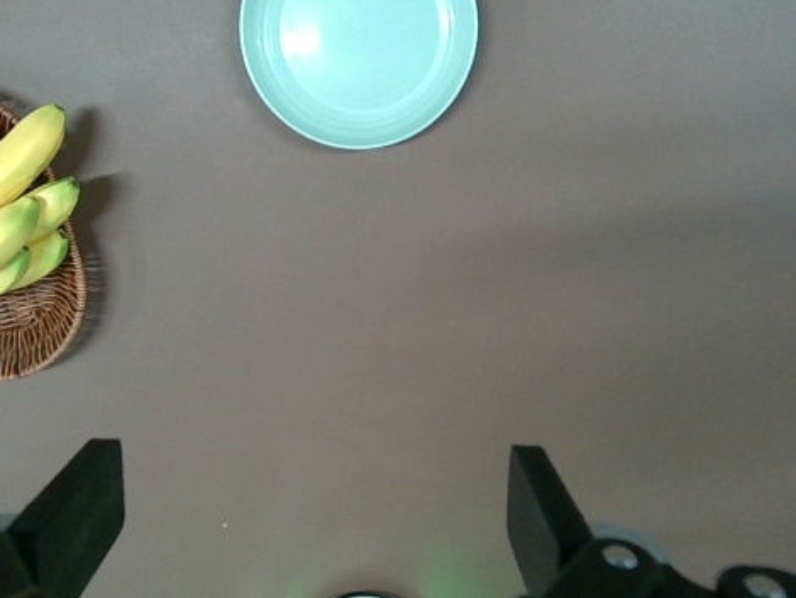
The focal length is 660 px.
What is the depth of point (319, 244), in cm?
61.5
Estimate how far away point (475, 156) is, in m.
0.591
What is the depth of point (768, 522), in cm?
66.3
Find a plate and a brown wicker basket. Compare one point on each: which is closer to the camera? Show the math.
Plate: pixel (358, 14), depth ≈ 56.2 cm
Brown wicker basket: pixel (7, 337), depth ≈ 63.6 cm
Compare the depths: 56.2 < 63.6
Closer to the camera: plate
